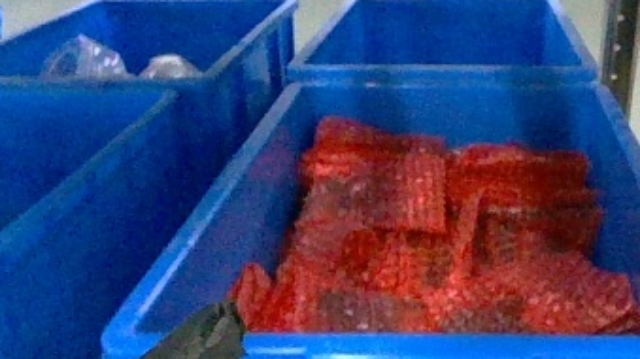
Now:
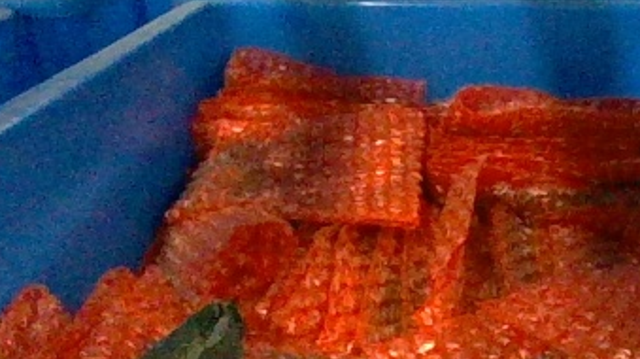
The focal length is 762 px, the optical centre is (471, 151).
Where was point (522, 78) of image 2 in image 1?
[507, 133]
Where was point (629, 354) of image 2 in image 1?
[552, 294]
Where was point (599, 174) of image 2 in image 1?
[552, 199]
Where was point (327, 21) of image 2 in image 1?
[380, 97]
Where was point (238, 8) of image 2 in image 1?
[321, 89]
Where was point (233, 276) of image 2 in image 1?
[344, 260]
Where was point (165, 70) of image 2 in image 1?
[287, 135]
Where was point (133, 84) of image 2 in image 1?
[275, 147]
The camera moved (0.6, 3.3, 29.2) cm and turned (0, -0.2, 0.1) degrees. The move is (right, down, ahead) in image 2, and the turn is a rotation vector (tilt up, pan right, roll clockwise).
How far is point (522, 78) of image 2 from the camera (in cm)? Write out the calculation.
Same point in image 1: (507, 133)
Lens distortion: small
With the camera's turn undone = (507, 133) rotated by (0, 0.2, -0.1) degrees = (510, 133)
Shift in y = 133 − 78 = 55 px
Pixels from centre = 133 − 151 = -18 px
Depth = (focal length × move down − pixels from centre × move ahead) / shift = (762 × 3.3 − (-18) × 29.2) / 55 = (2514.6 − (-525.6)) / 55 = 3040.2 / 55 = 55.3 cm
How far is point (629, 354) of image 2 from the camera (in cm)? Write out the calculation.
Same point in image 1: (552, 294)
Lens distortion: small
With the camera's turn undone = (552, 294) rotated by (0, 0.2, -0.1) degrees = (555, 294)
Shift in x = 555 − 629 = -74 px
Pixels from centre = 555 − 471 = 84 px
Depth = (focal length × move right − pixels from centre × move ahead) / shift = (762 × 0.6 − 84 × 29.2) / (-74) = (457.2 − 2452.8) / (-74) = -1995.6 / (-74) = 27.0 cm
